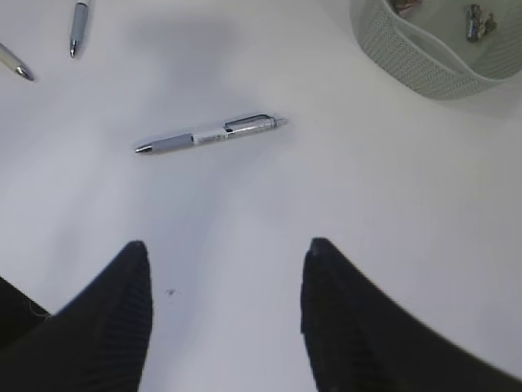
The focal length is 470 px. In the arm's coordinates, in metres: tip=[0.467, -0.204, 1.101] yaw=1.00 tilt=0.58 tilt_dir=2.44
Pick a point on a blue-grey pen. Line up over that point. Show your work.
Blue-grey pen: pixel (210, 134)
Spot straight below the gripper: (190, 233)
Gap right in the image ~ 0.018 m
Gap up in the image ~ 0.094 m
Image right, in the arm's axes = (cos(yaw), sin(yaw)) = (cos(1.00), sin(1.00)) = (0.540, 0.841)
Image up, in the arm's axes = (-sin(yaw), cos(yaw)) = (-0.841, 0.540)
Move = gap right * image right + gap up * image up = 0.018 * (0.540, 0.841) + 0.094 * (-0.841, 0.540) = (-0.069, 0.066) m
Target = tip + move = (0.467, -0.204) + (-0.069, 0.066) = (0.398, -0.138) m
Distance to move = sqrt((-0.069)**2 + 0.066**2) = 0.095 m
Lined up before the move (within 0.02 m)? 0.095 >= 0.02, so no
